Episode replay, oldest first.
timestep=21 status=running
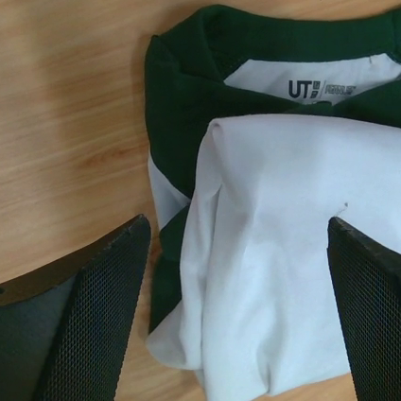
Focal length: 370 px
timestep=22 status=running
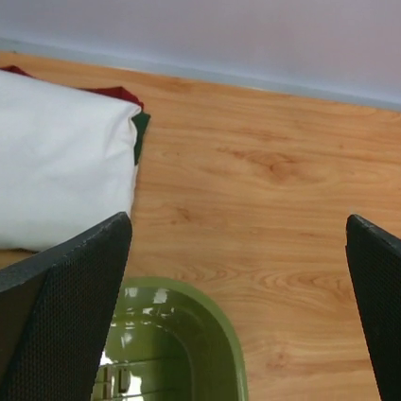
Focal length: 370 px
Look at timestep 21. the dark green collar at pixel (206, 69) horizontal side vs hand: left
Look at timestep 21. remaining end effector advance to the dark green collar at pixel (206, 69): 0.078 metres
